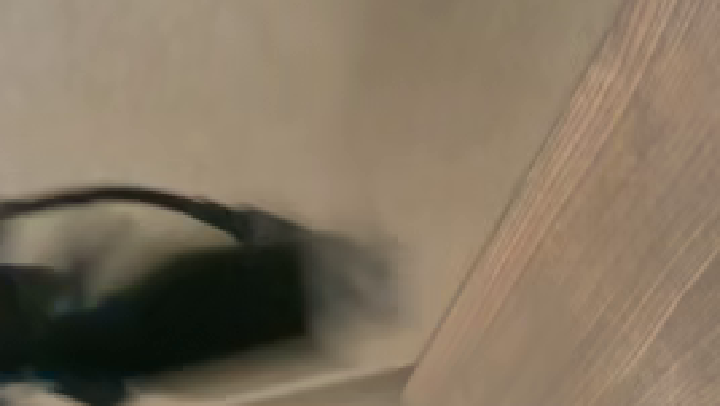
- Estimate how far pixel column 380, row 133 lies from pixel column 315, row 224 in the physical scene. Measure in mm. No need to be exact. Don't use digits.
- ninety-six millimetres
- Which is the more distant of pixel column 664, row 340 and pixel column 479, row 224?
- pixel column 479, row 224
- How far from the camera would you say pixel column 382, row 283 is? Measure in mm. No need to be exact. Don't use digits.
- seven hundred sixty-three millimetres
- Could you estimate how far pixel column 635, row 157 is from the camera? Measure in mm. No need to be exact. Don't use digits.
- five hundred ninety-five millimetres
- distance from camera to pixel column 291, row 141? Measure in mm. No need to be exact. Don't use digits.
- five hundred sixty-seven millimetres
- In this image, is pixel column 315, row 224 over 330 millimetres away from the camera?
- yes
- How far does the camera sit from pixel column 380, row 133? Measure in mm. No need to be exact. Don't use digits.
- five hundred ninety-seven millimetres
- Q: distance between pixel column 664, row 340 and pixel column 291, row 141? Measure in mm. No need to be exact. Don't use digits.
- two hundred eighty-eight millimetres
